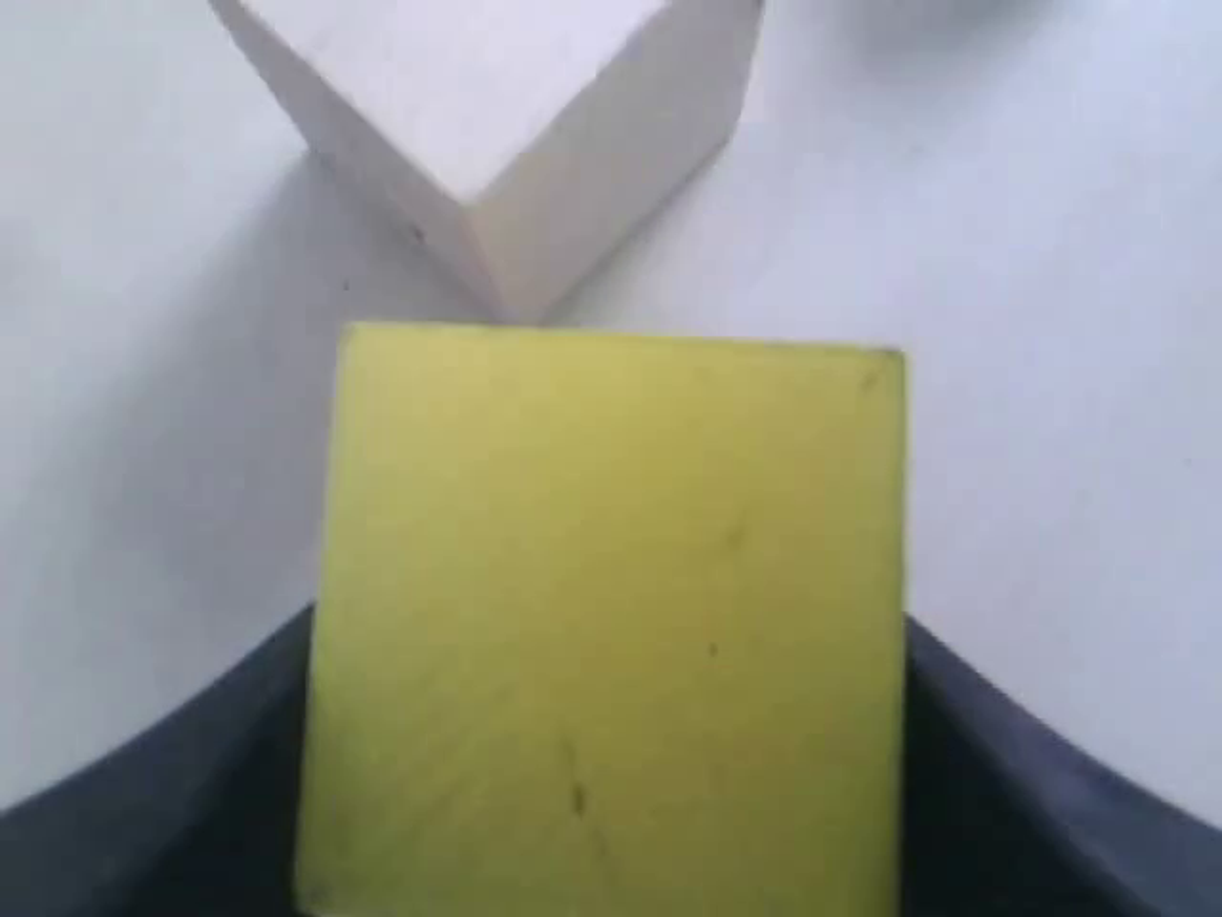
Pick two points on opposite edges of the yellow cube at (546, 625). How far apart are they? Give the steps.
Actual span: about 5.2 cm
Endpoints: (318, 619), (902, 635)
Apparent span = sqrt((902 - 318)^2 + (635 - 619)^2) = 584 px
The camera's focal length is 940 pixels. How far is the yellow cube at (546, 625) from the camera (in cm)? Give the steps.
Distance from the camera = focal length * actual span / apparent span = 940 * 5.2 / 584 = 8.4 cm
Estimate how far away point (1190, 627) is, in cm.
21.8
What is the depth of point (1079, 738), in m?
0.214
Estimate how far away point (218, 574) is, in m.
0.228
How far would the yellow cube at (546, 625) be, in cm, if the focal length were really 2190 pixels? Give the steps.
Distance from the camera = focal length * actual span / apparent span = 2190 * 5.2 / 584 = 19.5 cm
